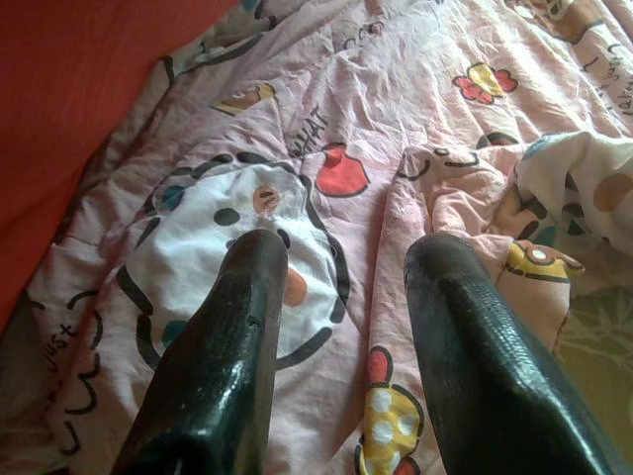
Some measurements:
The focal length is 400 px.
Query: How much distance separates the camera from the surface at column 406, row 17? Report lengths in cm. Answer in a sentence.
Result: The surface at column 406, row 17 appears at a camera distance of 51.5cm.
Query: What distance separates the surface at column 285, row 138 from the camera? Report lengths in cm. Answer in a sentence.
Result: In this image, the depth of the surface at column 285, row 138 is roughly 38.5cm.
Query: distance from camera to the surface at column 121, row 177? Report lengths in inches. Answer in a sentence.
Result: The surface at column 121, row 177 sits 14.4in from the camera.
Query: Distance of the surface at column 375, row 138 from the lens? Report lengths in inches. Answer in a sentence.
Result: From the lens, the surface at column 375, row 138 is about 16.8in away.
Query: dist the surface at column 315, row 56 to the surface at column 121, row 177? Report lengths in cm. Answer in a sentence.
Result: A straight line from the surface at column 315, row 56 to the surface at column 121, row 177 would be 26.3cm long.
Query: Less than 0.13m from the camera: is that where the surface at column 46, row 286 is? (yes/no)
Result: no
